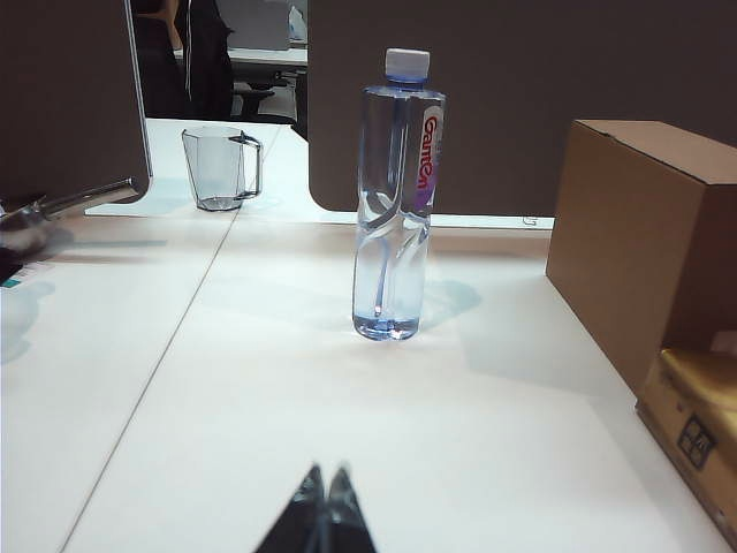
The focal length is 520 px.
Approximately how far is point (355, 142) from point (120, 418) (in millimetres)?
437

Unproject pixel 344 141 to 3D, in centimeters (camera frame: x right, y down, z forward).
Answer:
(-4.3, -17.5, 66.7)

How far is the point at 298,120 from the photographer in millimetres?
3343

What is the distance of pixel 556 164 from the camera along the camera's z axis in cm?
69.7

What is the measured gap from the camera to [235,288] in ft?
1.761

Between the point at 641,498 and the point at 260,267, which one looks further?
the point at 260,267

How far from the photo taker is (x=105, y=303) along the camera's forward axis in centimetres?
49.5

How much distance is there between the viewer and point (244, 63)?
11.219 feet

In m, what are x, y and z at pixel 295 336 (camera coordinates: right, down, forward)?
(-0.073, 0.052, 0.461)

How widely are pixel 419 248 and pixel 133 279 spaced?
0.310m

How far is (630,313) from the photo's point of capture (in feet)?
1.364

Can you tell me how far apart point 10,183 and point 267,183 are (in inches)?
14.19

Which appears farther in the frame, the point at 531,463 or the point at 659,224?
the point at 659,224

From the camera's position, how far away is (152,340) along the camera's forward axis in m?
0.443

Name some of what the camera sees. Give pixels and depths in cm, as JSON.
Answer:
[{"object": "bottle", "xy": [395, 196], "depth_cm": 40.5}, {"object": "pack", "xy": [696, 404], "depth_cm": 32.4}]

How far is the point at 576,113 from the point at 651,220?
1.088 ft

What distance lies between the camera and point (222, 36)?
285.6 centimetres

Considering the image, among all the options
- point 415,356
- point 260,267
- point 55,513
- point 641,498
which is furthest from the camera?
point 260,267
